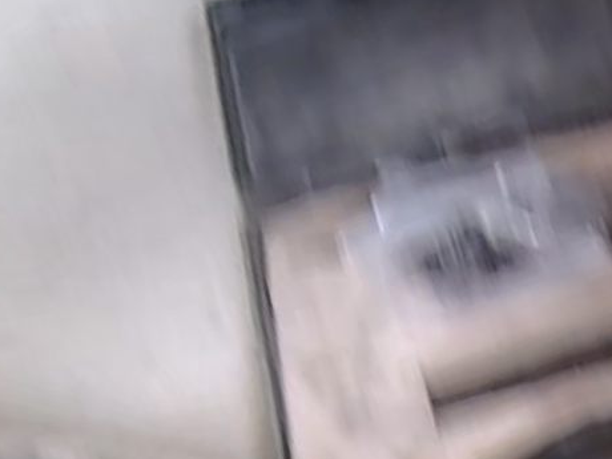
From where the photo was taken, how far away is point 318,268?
518 millimetres

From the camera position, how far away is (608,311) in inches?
18.33

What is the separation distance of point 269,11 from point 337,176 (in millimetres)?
180

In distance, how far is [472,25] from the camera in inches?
26.28

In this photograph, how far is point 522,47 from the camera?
64.3 centimetres

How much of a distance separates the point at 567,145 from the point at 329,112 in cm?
16.0

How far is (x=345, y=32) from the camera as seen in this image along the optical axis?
2.193 feet

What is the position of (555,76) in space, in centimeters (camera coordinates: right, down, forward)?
(16.3, -10.1, 61.0)

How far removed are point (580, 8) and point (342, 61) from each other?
0.173m

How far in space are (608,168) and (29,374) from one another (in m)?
0.336

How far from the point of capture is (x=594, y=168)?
0.519 meters

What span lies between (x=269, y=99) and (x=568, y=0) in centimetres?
22.6

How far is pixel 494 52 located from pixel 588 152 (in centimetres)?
14.8

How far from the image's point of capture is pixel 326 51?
2.165 ft

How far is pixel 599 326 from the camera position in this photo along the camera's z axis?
0.467 metres

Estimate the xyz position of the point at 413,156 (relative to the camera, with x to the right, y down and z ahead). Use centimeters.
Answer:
(6.1, -4.1, 53.5)

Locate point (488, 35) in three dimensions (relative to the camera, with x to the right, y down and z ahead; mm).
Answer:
(127, -136, 657)

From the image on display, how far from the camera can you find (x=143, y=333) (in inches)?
21.65
